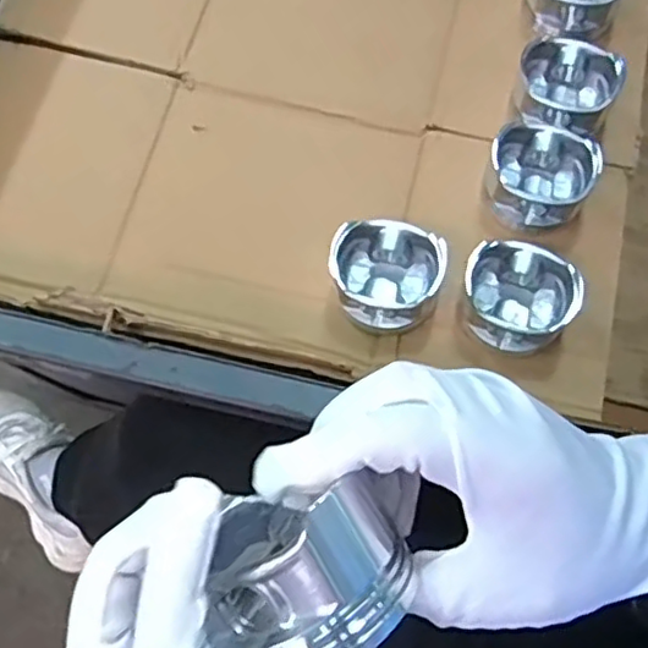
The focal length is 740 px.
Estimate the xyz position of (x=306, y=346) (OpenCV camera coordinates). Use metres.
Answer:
(-0.011, 0.016, 0.521)

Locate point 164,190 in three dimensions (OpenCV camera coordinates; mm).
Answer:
(-119, -102, 566)

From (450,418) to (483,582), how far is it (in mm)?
61

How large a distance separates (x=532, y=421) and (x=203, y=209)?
0.37 metres

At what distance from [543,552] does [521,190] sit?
0.32 meters

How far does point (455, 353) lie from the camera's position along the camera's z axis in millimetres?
510

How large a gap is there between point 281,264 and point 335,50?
19.8cm

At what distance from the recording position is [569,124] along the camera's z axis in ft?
1.75

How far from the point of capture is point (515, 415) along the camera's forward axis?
9.91 inches

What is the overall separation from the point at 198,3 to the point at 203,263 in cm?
22.8

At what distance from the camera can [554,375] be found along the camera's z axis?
502mm

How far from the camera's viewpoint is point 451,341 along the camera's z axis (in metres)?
0.51

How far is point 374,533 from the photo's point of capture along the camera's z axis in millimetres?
254

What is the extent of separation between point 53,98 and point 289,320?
0.27 m

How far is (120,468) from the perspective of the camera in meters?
0.51

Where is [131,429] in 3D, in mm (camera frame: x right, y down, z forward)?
(-126, 70, 497)

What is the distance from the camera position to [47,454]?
80.7cm

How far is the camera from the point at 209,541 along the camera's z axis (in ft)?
0.72
